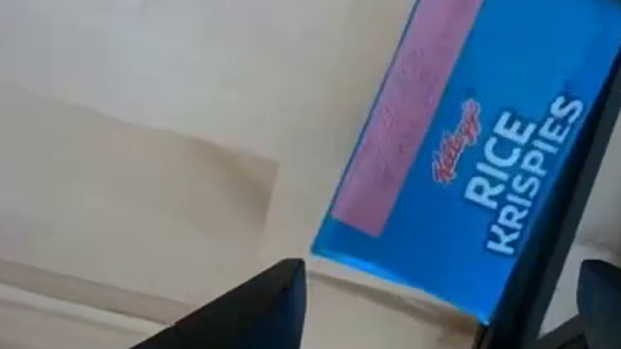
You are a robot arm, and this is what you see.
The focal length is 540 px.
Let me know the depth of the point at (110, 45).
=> 24.5 cm.
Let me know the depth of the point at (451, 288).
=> 11.0 cm.
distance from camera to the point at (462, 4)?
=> 10.5 cm.
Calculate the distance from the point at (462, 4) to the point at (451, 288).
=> 5.9 cm.
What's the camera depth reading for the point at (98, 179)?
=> 25.6 cm.
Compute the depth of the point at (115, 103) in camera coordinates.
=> 24.9 cm.
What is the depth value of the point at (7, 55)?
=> 25.2 cm.
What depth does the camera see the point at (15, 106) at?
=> 25.5 cm.
